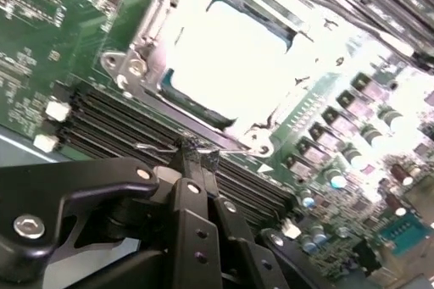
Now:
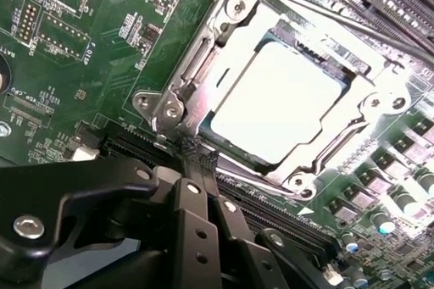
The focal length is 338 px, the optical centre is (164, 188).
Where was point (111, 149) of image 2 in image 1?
[83, 106]
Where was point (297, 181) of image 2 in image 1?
[253, 137]
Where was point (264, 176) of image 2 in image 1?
[223, 133]
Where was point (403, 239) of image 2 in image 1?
[357, 196]
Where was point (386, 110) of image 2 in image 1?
[329, 68]
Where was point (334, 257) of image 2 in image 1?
[290, 210]
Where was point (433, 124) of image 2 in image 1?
[370, 80]
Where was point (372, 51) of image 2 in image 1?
[310, 11]
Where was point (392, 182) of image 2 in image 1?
[341, 138]
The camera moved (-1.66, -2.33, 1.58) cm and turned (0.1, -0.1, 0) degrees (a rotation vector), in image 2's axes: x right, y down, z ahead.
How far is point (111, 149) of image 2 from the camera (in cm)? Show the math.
Same point in image 1: (83, 106)
Lens distortion: small
Without the rotation = (83, 106) rotated by (-0.1, 0.1, 0) degrees = (84, 107)
Disparity in y = 107 - 149 = -42 px
Pixels from centre = 107 - 188 = -81 px
Depth = (focal length × move down - pixels from centre × move ahead) / disparity = (338 × (-2.33) - (-81) × 1.58) / (-42) = (-787.54 - (-127.98)) / (-42) = -659.56 / (-42) = 15.7 cm
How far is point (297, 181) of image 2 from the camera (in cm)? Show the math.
Same point in image 1: (253, 137)
Lens distortion: small
Without the rotation = (253, 137) rotated by (-0.1, 0.1, 0) degrees = (254, 138)
Disparity in x = 254 - 297 = -43 px
Pixels from centre = 254 - 164 = 90 px
Depth = (focal length × move right - pixels from centre × move ahead) / disparity = (338 × (-1.66) - 90 × 1.58) / (-43) = (-561.08 - 142.2) / (-43) = -703.28 / (-43) = 16.4 cm
